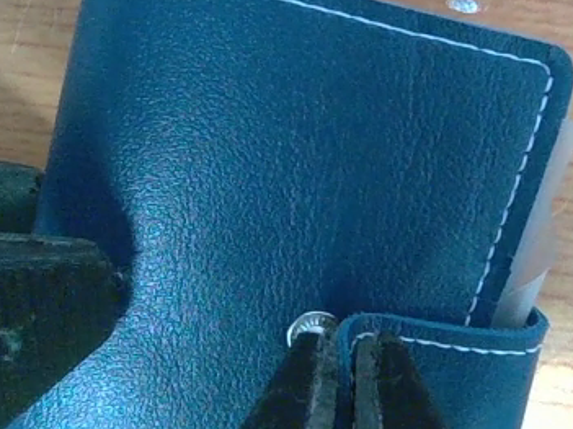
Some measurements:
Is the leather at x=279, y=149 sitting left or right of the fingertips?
left
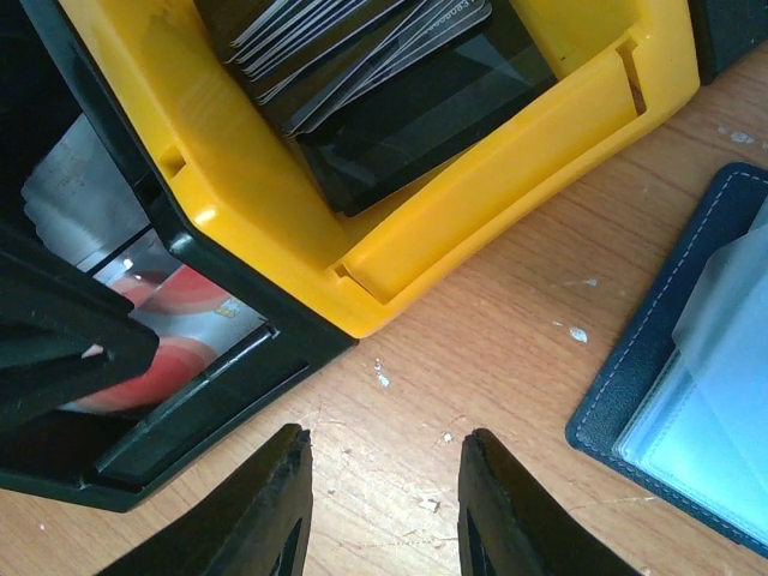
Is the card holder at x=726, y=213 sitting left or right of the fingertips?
right
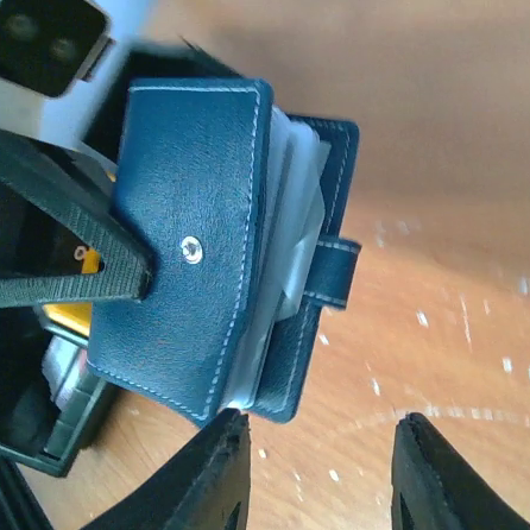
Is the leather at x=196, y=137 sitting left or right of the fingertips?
left
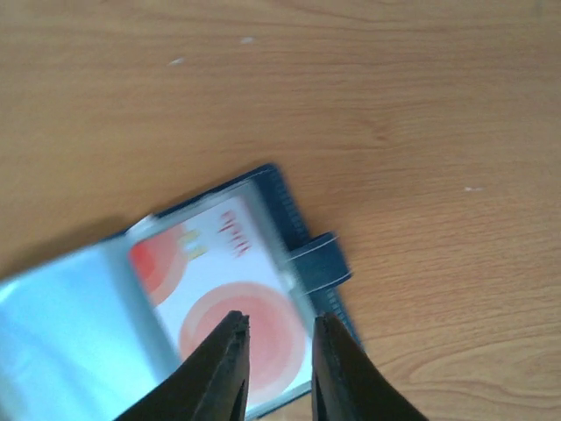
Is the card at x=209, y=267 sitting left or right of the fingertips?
left
